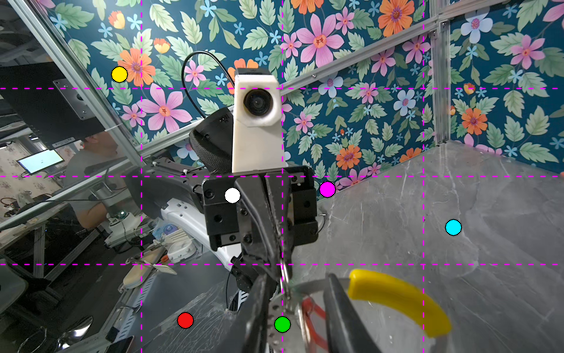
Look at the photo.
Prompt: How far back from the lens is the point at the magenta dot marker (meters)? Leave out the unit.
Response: 0.804

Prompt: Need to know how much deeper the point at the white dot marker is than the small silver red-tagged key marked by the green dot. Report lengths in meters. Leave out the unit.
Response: 0.100

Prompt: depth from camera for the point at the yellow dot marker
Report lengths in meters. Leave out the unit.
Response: 0.537

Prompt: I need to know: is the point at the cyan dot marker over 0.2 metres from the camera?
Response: Yep

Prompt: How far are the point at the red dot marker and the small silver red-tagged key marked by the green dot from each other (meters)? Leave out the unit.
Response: 0.619

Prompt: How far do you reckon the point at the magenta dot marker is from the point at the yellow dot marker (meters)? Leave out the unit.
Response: 0.734

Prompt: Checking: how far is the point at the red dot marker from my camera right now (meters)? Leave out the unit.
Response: 0.516

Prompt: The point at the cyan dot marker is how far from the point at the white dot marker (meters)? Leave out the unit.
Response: 0.530

